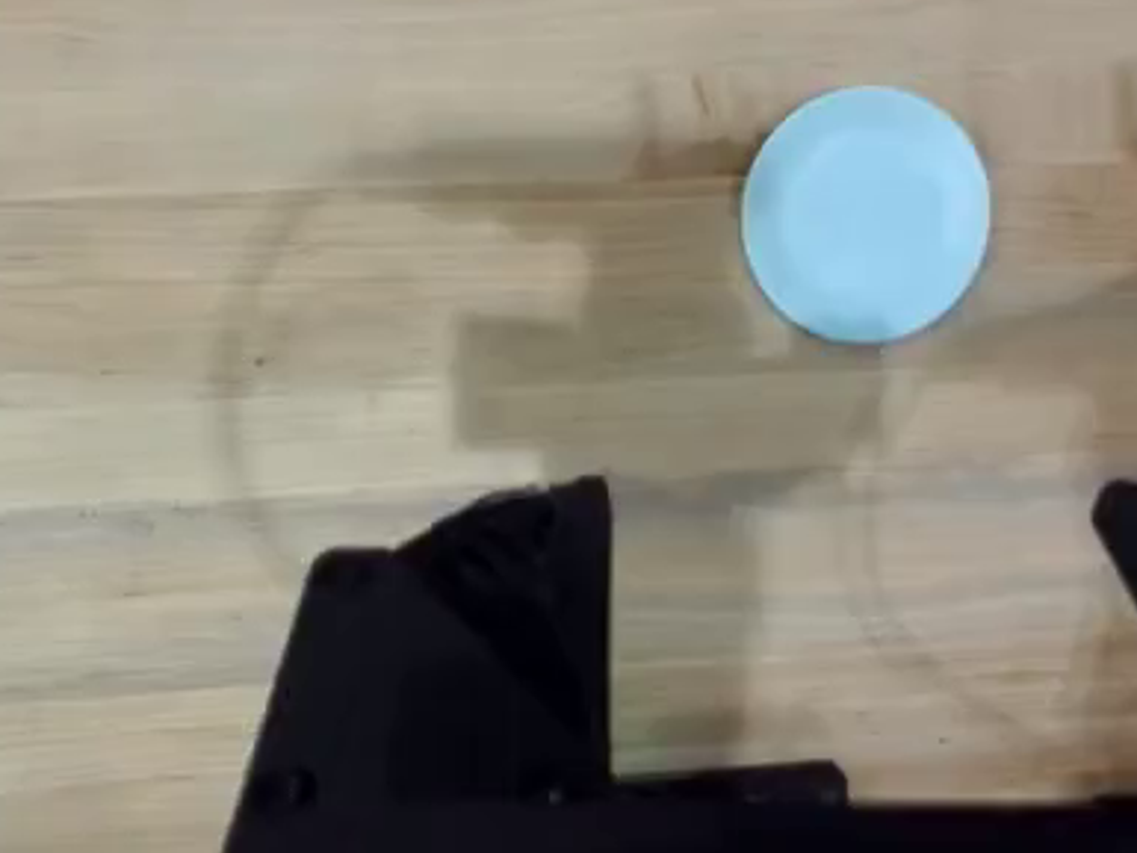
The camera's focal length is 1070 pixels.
<question>What width must the gripper clear to close on the plate seen at (866, 184) (cm)? Reply in plain English.</question>
<answer>About 11.3cm.</answer>
<question>what is distance of the plate seen at (866, 184) to the camera
(in cm) Reply in plain English.</question>
<answer>I'd say 49.0cm.</answer>
